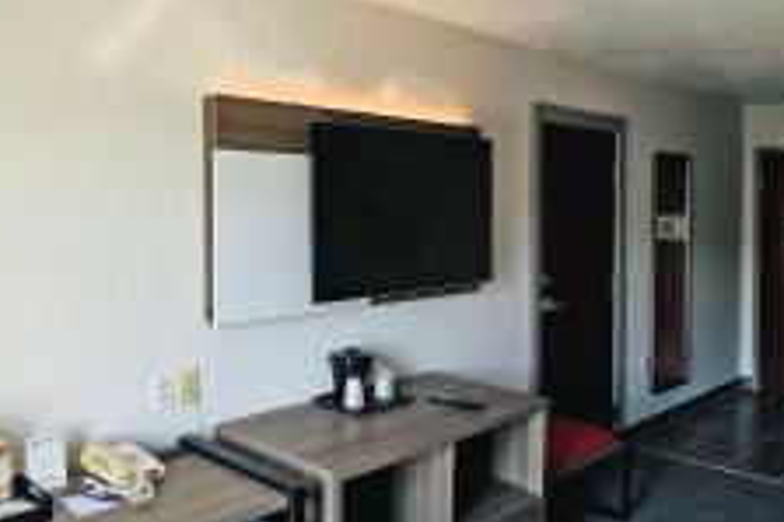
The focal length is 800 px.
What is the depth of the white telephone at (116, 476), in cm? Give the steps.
Edges: (78, 467), (165, 467)
Physical size across the view ≈ 23.5 cm
Apparent size = 165 - 78 = 87 px
Depth = focal length · physical size / apparent size = 800 · 23.5 / 87 = 216.1 cm
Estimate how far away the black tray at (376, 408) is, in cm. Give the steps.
Edges: (312, 403), (415, 401)
Physical size across the view ≈ 37.3 cm
Apparent size = √((415 - 312)² + (403 - 401)²) = 103 px
Depth = focal length · physical size / apparent size = 800 · 37.3 / 103 = 289.7 cm
